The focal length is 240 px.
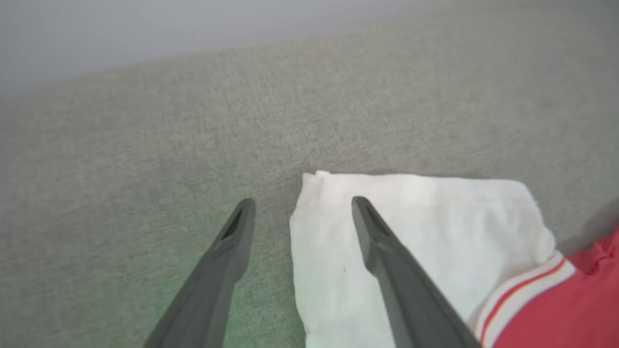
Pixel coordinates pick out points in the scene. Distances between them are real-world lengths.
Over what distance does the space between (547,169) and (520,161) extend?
26 millimetres

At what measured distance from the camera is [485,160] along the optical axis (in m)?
0.19

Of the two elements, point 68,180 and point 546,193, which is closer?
point 68,180

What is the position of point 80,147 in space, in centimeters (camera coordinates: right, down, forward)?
(-14.9, -1.7, 15.1)

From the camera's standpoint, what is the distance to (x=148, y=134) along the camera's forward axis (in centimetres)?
15.8

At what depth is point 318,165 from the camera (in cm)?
16.7

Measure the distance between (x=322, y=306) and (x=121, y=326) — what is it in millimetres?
112

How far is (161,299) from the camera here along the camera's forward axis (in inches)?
5.38

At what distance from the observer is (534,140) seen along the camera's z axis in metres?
0.20

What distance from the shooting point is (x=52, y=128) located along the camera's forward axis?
152 millimetres

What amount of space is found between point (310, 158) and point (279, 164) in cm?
2.2

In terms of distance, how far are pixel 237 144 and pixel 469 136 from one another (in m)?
0.18

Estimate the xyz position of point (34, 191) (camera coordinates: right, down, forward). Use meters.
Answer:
(-0.170, 0.011, 0.141)

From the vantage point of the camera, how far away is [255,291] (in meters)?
0.14

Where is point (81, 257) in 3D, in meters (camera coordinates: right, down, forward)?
(-0.132, 0.049, 0.136)

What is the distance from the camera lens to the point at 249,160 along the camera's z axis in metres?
0.16

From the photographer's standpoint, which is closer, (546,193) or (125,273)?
(125,273)

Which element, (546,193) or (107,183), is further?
(546,193)

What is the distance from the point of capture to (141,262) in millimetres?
139

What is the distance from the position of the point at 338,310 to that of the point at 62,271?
0.16 metres

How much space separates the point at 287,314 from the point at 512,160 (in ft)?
0.67
